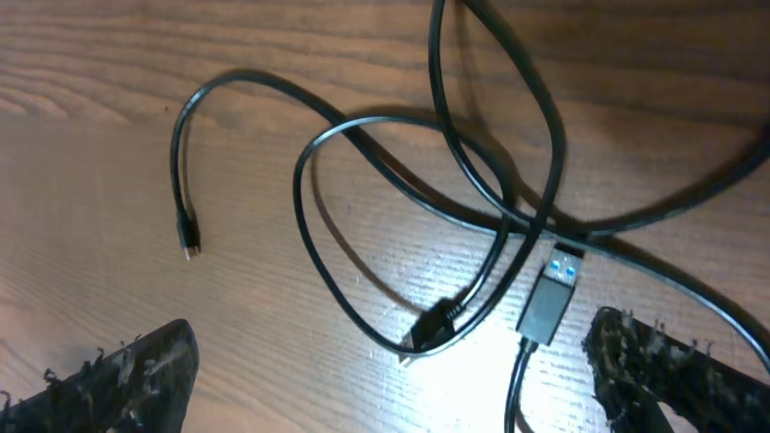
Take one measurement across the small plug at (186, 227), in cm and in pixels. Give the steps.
Actual size: about 2.9 cm
Edge pixels: (184, 212), (192, 257)
Apparent size = sqrt((192 - 184)^2 + (257 - 212)^2) = 46 px
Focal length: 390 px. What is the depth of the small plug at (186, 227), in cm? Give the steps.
Depth = focal length * actual size / apparent size = 390 * 2.9 / 46 = 24.6 cm
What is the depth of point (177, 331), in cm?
8.8
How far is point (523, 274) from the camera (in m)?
0.167
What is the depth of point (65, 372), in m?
0.355
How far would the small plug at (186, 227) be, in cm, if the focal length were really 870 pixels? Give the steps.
Depth = focal length * actual size / apparent size = 870 * 2.9 / 46 = 54.8 cm
